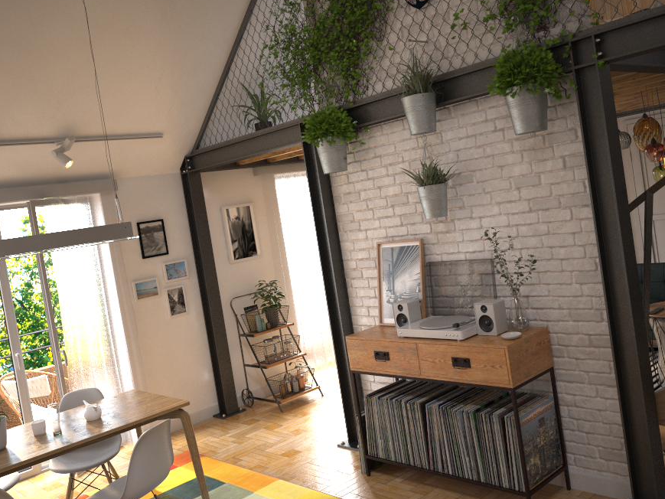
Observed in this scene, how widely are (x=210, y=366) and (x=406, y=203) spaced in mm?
3017

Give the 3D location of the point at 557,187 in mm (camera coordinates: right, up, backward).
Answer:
(1252, 343, -3751)

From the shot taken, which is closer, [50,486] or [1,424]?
[1,424]

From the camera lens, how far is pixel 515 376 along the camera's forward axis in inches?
144

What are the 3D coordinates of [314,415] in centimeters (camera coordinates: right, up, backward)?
(-16, -149, -614)

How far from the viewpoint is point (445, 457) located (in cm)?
410

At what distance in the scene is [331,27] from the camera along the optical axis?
4.77 metres

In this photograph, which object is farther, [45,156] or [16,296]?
[16,296]

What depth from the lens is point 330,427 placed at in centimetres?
574

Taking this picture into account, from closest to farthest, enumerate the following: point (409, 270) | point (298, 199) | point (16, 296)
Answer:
point (409, 270) < point (298, 199) < point (16, 296)

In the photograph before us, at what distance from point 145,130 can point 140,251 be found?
1113mm

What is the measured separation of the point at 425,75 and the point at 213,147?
8.17ft

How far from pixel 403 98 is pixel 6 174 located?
326 centimetres

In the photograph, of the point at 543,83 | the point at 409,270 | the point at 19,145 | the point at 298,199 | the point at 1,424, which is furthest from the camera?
the point at 298,199

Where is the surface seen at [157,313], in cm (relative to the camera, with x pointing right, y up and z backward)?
(-161, -59, -628)

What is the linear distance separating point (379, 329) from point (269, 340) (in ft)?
7.29

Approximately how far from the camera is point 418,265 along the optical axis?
14.8ft

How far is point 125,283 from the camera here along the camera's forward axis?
6026mm

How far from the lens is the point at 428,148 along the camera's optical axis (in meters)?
4.36

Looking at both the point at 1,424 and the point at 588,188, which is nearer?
the point at 588,188

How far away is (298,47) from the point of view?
5.04 meters

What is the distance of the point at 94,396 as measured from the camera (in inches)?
192

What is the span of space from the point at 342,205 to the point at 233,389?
8.18 feet
